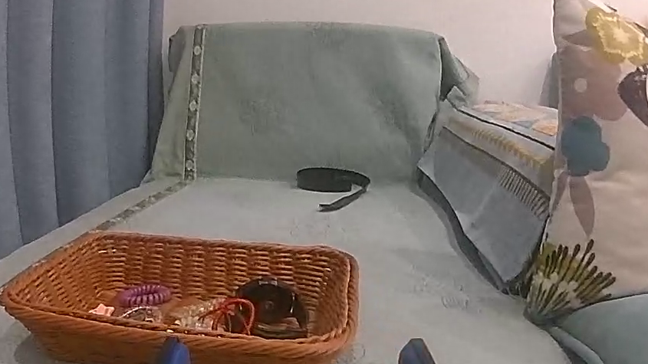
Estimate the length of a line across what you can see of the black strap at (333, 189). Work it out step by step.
Actual span ~ 16.3 cm
Edges: (300, 189), (366, 189)
Apparent span = 366 - 300 = 66 px
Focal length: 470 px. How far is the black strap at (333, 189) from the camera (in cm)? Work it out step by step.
Distance = focal length * actual span / apparent span = 470 * 16.3 / 66 = 116.1 cm
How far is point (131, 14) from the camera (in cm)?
113.7
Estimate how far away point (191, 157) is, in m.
1.280
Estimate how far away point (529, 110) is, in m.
0.898
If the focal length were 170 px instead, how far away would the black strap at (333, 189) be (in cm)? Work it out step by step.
Distance = focal length * actual span / apparent span = 170 * 16.3 / 66 = 42.0 cm
